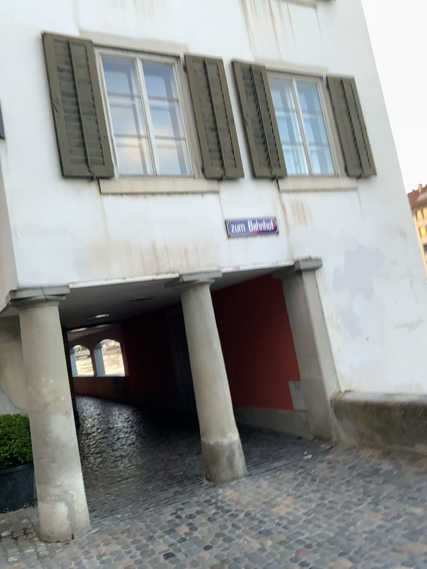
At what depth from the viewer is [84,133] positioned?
4762mm

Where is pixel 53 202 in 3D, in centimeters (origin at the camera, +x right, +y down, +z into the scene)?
(-154, -74, 460)

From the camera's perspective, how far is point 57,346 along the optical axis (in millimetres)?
4359

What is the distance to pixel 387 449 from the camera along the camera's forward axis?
4969mm

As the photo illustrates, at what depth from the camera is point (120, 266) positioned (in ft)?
15.7

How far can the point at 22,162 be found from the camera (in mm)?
4488

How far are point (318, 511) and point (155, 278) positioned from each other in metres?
2.61

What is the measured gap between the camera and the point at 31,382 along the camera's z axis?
428 cm

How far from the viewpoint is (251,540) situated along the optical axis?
350 centimetres

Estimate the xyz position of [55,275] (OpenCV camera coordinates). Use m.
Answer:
(-1.47, -0.03, 4.47)

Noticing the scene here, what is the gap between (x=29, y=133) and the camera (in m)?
4.53

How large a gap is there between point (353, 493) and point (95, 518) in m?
2.31

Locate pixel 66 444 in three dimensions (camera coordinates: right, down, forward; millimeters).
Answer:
(-1310, 1495, 4273)

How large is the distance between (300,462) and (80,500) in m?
2.21

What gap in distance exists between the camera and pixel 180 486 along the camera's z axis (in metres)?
4.80
